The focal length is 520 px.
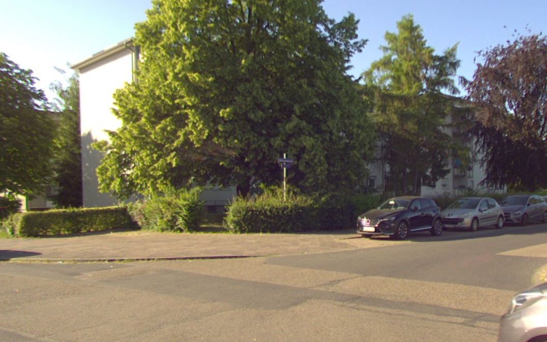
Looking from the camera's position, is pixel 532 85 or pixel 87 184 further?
pixel 532 85

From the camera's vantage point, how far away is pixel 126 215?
84.2 feet

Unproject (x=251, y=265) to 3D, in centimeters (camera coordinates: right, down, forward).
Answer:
(-48, 210, 1182)

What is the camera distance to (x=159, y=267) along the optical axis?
11.9 m

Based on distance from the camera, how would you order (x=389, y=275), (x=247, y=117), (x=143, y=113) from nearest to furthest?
1. (x=389, y=275)
2. (x=247, y=117)
3. (x=143, y=113)

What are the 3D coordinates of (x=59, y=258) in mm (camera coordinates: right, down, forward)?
(-5678, 2288, 14362)

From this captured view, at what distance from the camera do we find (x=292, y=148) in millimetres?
22598

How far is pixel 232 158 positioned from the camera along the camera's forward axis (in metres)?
23.0

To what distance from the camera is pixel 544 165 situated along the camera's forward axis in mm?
56759

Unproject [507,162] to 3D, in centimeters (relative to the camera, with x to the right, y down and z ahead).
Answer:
(2681, -94, 5714)

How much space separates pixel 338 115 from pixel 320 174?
324cm

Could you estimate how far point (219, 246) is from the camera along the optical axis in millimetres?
16353

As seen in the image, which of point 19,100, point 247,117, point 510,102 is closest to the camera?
point 247,117

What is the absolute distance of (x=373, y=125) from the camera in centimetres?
2430

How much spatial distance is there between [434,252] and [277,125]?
1320 centimetres

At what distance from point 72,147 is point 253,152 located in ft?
96.0

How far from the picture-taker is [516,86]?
55933 mm

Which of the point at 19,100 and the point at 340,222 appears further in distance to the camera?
the point at 19,100

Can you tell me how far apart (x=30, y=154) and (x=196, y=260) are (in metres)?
25.2

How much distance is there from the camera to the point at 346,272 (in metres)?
10.2

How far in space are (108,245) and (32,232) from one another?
7154 mm

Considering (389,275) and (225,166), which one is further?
(225,166)

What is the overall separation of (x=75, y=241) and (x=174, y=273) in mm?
10750
